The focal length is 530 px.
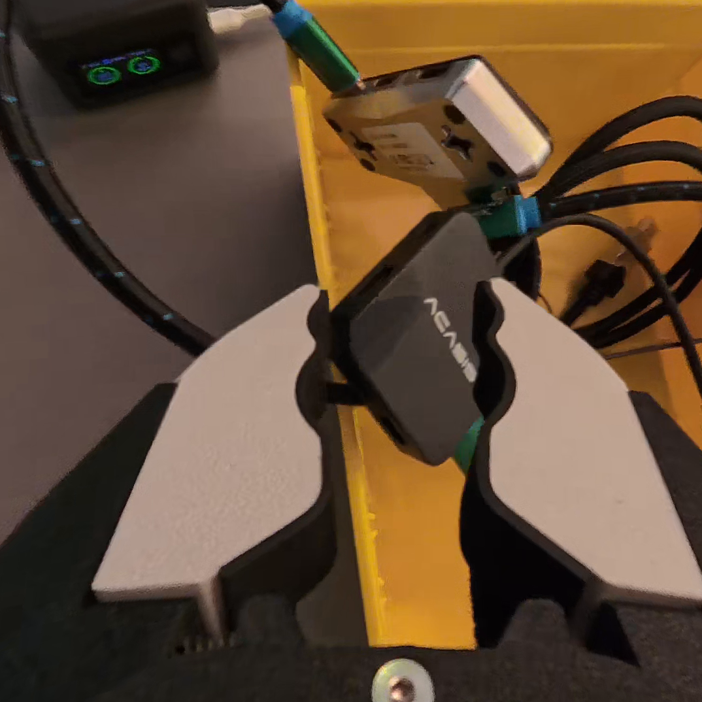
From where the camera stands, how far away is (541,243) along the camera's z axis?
0.952ft

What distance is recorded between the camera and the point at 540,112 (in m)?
0.259

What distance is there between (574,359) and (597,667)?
5.7cm

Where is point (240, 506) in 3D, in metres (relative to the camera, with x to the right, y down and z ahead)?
(-0.014, 0.021, 0.075)

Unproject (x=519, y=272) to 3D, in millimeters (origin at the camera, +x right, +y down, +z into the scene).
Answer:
(76, -36, 224)

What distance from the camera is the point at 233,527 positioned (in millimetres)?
72

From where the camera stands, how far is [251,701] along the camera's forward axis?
5.2 cm

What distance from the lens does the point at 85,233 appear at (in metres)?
0.129

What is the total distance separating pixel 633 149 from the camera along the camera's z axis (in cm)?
19.6

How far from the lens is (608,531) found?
0.067 m

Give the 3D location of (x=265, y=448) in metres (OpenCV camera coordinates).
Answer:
(-0.012, 0.014, 0.083)

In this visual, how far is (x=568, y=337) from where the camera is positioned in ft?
0.335

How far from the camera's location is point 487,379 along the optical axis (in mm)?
104
